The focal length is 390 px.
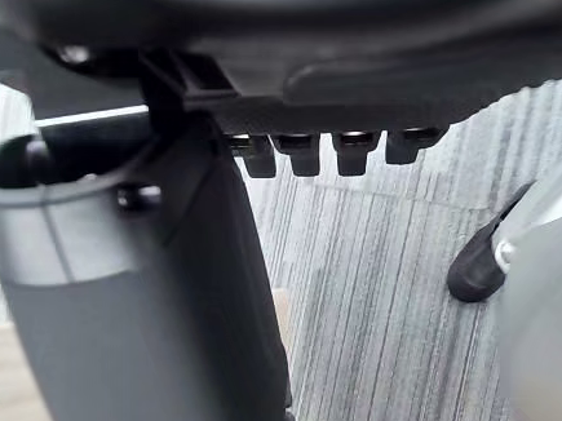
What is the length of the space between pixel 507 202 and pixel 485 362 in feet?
0.758

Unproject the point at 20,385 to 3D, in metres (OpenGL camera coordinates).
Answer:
(-0.160, -0.108, -0.248)

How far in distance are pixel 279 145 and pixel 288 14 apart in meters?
0.060

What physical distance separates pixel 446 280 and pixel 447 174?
0.159 meters

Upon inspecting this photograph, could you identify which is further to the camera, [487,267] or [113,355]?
[487,267]

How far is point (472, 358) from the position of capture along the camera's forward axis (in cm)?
53.4

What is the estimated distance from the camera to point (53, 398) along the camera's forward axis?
6.1 cm

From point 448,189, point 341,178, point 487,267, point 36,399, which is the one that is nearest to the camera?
point 36,399

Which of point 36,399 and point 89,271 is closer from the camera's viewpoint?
point 89,271

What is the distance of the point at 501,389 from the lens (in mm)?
514

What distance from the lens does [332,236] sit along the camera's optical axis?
25.33 inches

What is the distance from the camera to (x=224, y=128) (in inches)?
3.10

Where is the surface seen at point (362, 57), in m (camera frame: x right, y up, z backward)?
(0.011, 0.021, -0.053)

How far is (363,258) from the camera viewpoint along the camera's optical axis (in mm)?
617

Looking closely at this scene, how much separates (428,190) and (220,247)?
569 mm

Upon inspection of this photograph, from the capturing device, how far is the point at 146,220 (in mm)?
53

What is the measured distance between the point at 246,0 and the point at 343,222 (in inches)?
23.72

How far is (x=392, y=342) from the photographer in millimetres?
585

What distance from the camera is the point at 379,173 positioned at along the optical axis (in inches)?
24.30

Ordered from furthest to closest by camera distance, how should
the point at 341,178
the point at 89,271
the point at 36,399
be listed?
the point at 341,178, the point at 36,399, the point at 89,271

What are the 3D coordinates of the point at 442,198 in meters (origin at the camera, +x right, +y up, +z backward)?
(0.244, 0.019, -0.571)

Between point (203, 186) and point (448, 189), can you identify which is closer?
point (203, 186)

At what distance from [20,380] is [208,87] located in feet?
0.881
